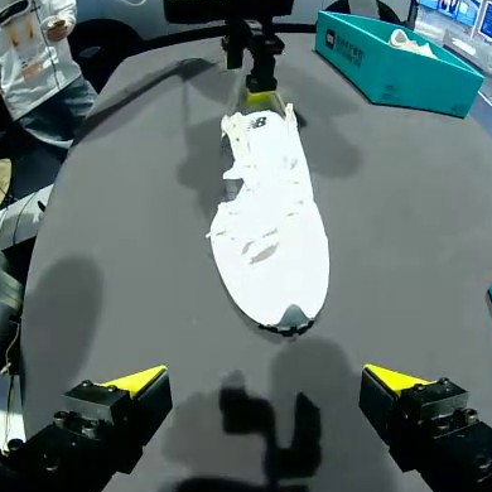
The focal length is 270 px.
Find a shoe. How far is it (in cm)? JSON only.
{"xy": [268, 225], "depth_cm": 22.4}
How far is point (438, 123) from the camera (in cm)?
41.9
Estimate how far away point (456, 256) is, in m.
0.280
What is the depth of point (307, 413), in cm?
21.4
